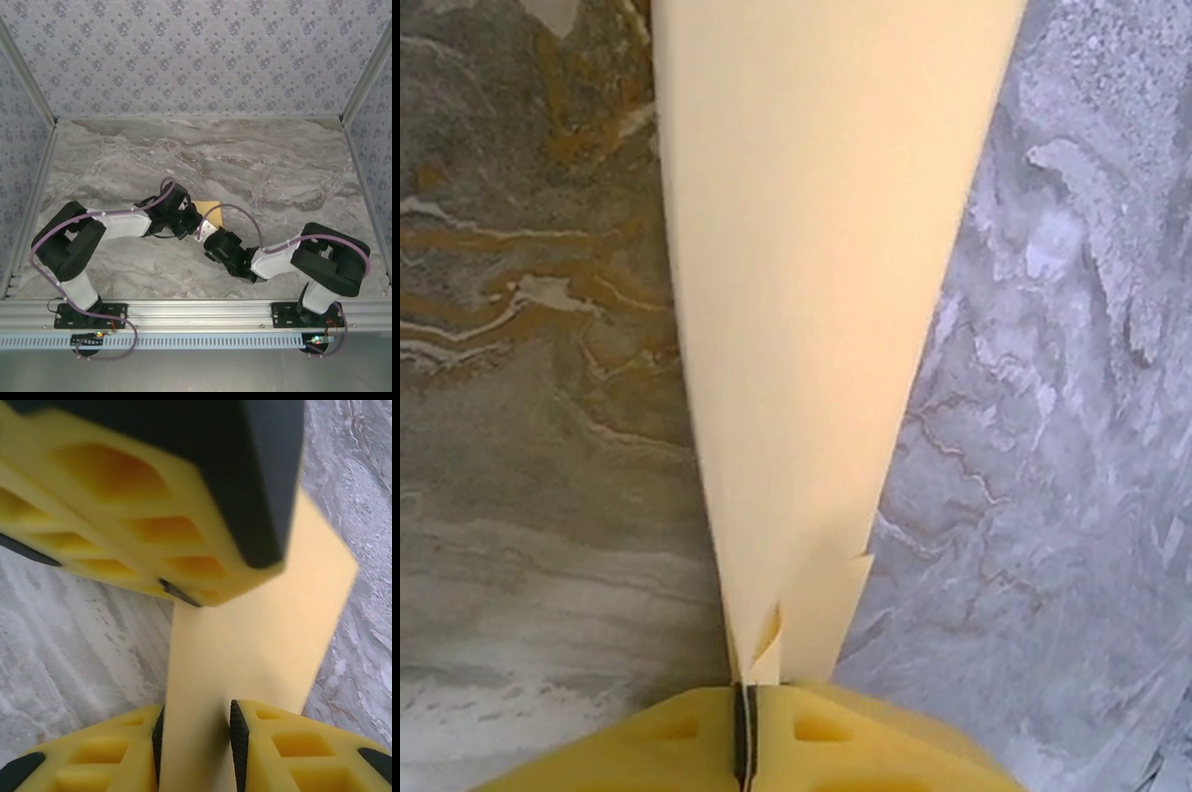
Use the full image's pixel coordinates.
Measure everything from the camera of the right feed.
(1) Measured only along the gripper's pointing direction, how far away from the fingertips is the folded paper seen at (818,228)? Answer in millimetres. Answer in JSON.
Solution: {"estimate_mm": 48}
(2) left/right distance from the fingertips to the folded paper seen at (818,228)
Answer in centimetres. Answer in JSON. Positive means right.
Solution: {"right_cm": 1.0}
